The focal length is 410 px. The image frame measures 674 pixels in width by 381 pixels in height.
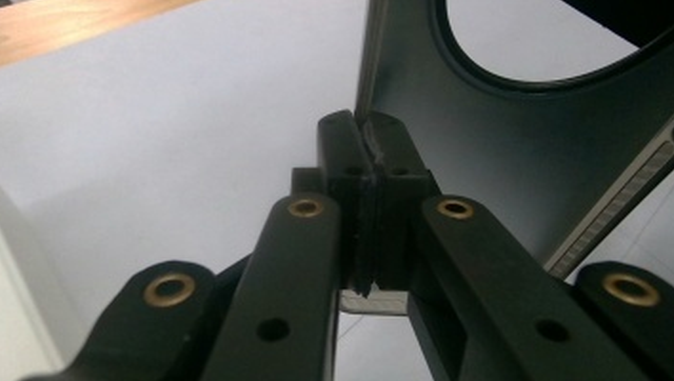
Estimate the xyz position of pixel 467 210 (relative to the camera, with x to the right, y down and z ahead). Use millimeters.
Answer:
(25, 4, 78)

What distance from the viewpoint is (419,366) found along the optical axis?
0.231m

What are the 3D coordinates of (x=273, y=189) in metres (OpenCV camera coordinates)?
(-0.043, -0.001, 0.276)

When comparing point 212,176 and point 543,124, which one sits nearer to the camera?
point 543,124

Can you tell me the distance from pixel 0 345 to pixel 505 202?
0.244 metres

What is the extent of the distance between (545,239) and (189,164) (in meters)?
0.216

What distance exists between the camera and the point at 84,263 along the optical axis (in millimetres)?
229

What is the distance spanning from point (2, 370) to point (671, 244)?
1.404 ft

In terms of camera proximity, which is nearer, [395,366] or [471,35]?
[395,366]

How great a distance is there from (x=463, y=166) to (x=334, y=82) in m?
0.216

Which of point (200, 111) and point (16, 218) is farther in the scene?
point (200, 111)

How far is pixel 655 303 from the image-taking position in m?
0.062

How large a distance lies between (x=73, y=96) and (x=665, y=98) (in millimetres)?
332

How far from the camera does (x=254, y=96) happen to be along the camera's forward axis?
31.9 cm

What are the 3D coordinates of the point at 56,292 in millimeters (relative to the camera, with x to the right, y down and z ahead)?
(-135, 49, 195)

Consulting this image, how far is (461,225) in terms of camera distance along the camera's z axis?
0.074m

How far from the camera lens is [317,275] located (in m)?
0.063

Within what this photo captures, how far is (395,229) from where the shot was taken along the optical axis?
87mm

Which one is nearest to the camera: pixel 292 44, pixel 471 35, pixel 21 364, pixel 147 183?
pixel 21 364

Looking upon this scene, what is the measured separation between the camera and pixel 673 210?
33.1cm

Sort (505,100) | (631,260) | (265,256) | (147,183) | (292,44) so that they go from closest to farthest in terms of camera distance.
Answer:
(265,256)
(505,100)
(147,183)
(631,260)
(292,44)

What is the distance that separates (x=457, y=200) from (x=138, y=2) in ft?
1.363

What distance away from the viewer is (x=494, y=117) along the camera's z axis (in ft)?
0.432
